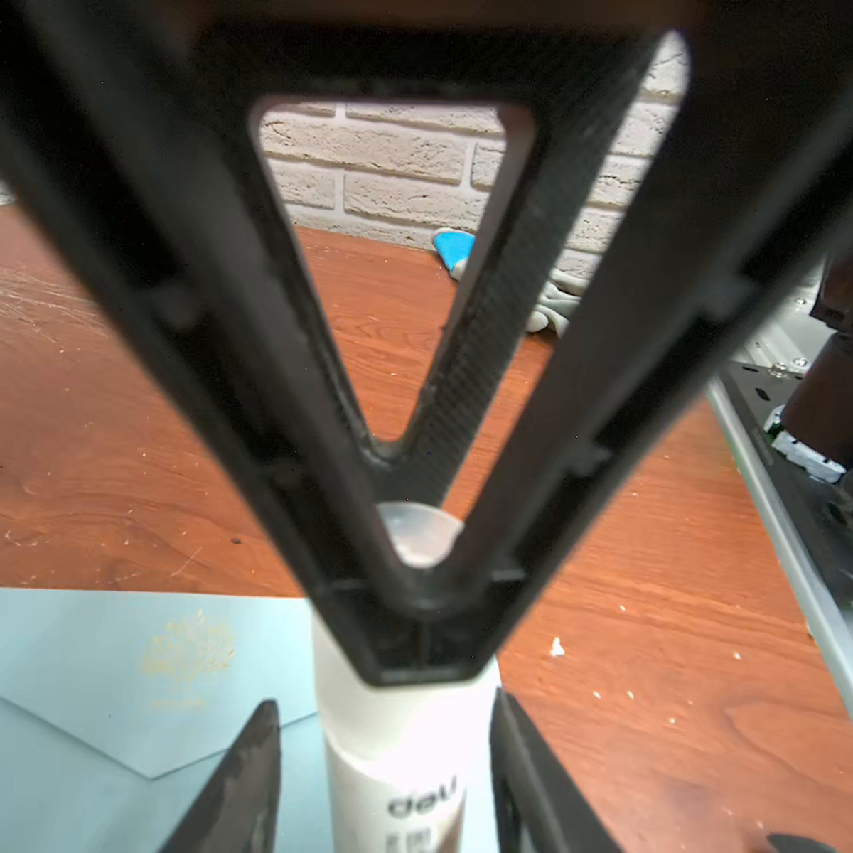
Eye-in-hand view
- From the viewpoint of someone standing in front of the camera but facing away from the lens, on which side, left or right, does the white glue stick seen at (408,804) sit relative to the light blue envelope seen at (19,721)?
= right
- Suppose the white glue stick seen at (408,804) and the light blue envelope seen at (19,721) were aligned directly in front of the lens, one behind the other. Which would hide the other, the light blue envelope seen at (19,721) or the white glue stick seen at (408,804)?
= the white glue stick
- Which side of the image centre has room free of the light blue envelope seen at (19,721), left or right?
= right
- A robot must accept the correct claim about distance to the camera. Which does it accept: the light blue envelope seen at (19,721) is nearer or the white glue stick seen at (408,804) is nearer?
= the white glue stick is nearer
